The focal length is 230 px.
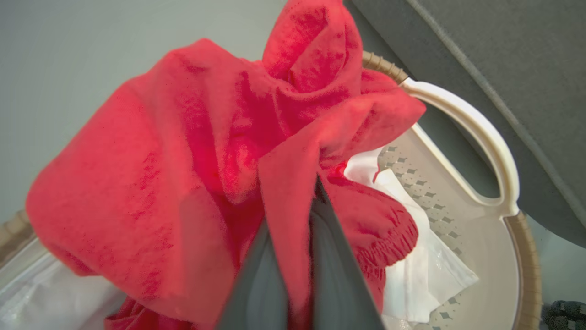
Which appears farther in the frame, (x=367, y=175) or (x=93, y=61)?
(x=93, y=61)

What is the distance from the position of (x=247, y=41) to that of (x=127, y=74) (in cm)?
15.8

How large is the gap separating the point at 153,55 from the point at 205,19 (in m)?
0.089

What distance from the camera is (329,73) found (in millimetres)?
115

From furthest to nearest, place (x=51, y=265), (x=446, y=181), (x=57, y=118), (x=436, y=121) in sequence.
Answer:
1. (x=436, y=121)
2. (x=57, y=118)
3. (x=446, y=181)
4. (x=51, y=265)

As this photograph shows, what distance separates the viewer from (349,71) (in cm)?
11.2

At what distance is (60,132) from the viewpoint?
23.4 centimetres

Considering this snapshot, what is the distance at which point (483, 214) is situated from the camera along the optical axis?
15.7 centimetres

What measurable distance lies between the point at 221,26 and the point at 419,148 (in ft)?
0.980

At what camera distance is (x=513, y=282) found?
140mm

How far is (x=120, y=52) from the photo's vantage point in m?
0.268

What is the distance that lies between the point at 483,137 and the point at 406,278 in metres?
0.129

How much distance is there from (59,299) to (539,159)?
1.309ft

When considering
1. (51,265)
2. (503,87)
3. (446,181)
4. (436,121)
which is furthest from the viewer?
(436,121)

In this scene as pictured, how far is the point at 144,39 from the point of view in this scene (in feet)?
0.915

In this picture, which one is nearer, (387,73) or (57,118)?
(387,73)

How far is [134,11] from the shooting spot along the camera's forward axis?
285 mm

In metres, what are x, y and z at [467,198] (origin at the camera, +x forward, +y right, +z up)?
(0.163, 0.130, -0.030)

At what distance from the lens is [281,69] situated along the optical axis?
12.3cm

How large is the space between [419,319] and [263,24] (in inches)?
15.28

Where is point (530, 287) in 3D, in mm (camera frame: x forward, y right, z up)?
(130, 149, -82)

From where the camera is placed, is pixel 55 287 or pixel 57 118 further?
pixel 57 118

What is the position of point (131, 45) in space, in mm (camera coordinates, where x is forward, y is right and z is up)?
(274, -206, 143)
